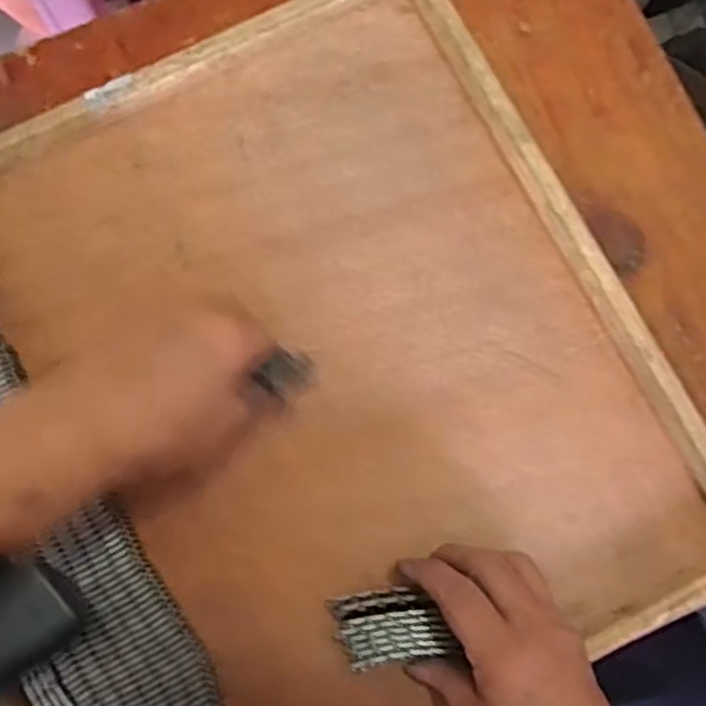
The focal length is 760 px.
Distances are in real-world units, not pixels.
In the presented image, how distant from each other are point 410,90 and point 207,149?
127 millimetres

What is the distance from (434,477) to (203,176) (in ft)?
0.728

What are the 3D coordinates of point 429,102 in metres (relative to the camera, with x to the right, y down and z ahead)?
(0.046, -0.147, 0.466)

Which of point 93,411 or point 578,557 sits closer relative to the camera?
point 93,411

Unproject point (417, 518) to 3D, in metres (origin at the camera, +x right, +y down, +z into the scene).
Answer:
(0.035, 0.092, 0.411)

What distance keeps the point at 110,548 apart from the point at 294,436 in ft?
0.366

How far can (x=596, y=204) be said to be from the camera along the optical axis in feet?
1.660

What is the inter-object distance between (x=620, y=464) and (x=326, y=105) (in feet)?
0.883

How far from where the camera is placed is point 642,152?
511 mm

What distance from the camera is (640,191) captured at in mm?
503

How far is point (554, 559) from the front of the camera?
1.341ft

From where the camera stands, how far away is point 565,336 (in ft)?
1.434

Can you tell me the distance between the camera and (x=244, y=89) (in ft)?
1.526

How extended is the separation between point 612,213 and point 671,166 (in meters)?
0.050

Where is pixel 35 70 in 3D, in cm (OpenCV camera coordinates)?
(-21.4, -18.7, 51.9)

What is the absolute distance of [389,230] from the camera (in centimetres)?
45.1

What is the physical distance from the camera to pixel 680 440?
1.364ft

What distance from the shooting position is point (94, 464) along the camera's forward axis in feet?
0.997

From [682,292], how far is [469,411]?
174 millimetres
